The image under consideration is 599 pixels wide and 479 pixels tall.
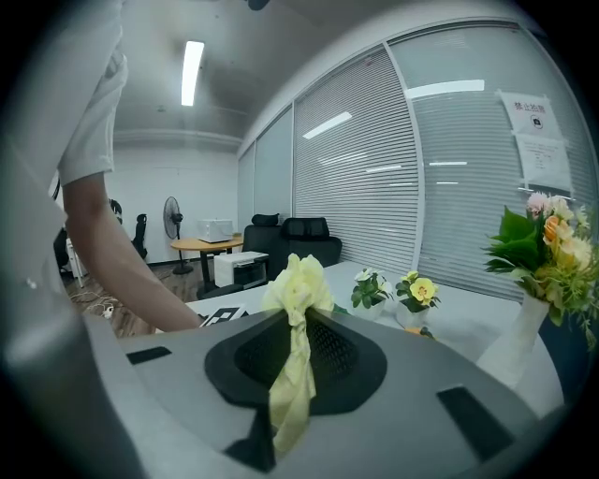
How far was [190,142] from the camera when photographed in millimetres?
2388

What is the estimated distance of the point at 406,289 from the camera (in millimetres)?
297

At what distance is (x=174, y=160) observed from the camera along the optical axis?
2.272 metres

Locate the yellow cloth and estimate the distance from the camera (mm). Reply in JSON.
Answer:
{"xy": [298, 290], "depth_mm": 105}

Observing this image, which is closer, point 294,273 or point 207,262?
point 294,273

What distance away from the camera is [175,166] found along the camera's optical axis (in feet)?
7.582

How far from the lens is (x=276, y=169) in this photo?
5.422 feet

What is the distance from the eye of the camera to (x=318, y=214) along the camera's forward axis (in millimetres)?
1160

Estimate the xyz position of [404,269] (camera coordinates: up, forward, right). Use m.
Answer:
(-0.175, 0.663, 0.592)

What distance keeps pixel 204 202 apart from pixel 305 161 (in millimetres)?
2648

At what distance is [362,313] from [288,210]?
1.276 metres

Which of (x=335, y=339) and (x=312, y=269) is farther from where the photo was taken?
(x=312, y=269)

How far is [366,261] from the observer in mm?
848

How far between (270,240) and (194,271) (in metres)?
2.141

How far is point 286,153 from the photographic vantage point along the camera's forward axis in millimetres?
1458

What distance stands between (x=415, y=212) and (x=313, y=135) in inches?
42.11

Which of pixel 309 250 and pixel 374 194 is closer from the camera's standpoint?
pixel 374 194

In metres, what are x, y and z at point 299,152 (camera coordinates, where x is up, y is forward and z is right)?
(0.859, 1.296, 0.015)
